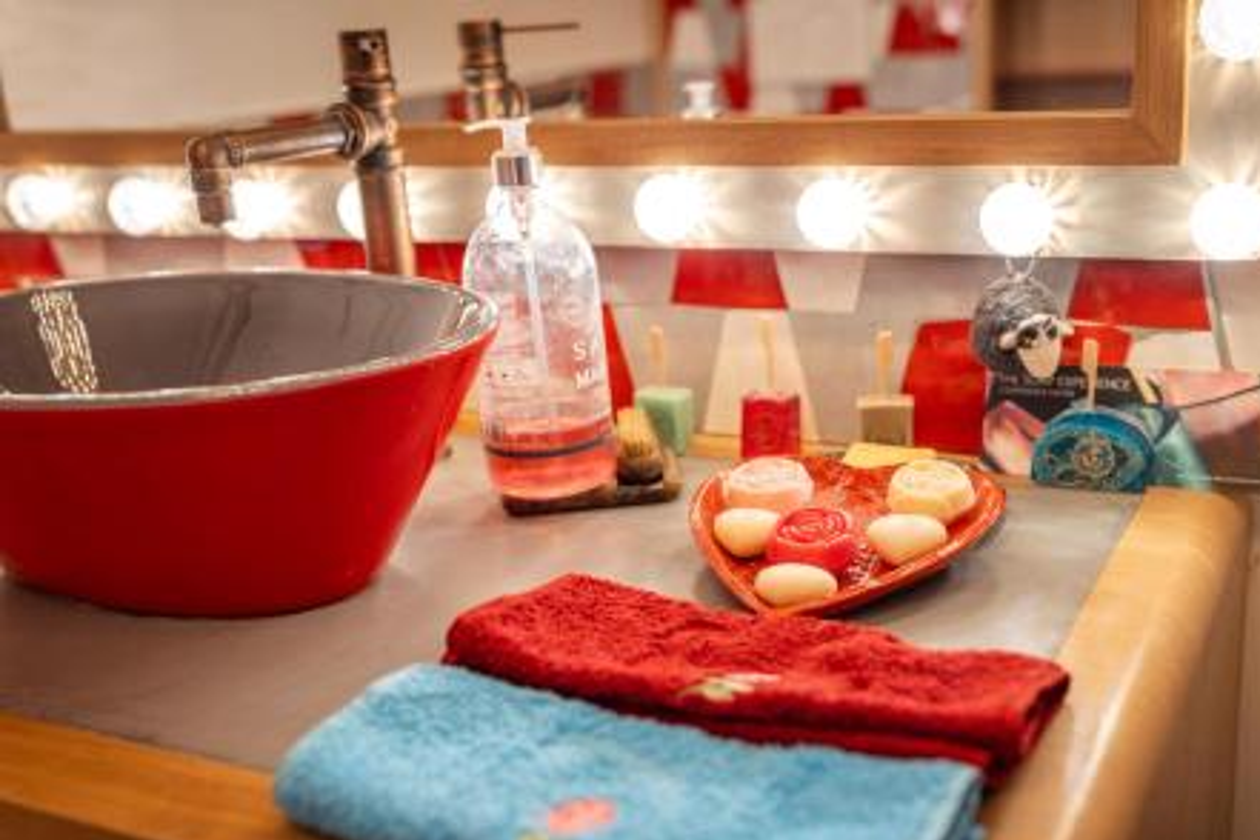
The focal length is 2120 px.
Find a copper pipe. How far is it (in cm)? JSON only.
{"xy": [318, 138], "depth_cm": 122.0}
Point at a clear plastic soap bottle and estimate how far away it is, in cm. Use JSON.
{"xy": [538, 338], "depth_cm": 124.8}
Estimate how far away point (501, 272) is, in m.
1.26
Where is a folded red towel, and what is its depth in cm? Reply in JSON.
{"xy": [761, 672], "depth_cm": 96.9}
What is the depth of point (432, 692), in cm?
96.7
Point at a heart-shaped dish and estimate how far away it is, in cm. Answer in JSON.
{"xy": [864, 510], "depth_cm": 117.9}
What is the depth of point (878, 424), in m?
1.27
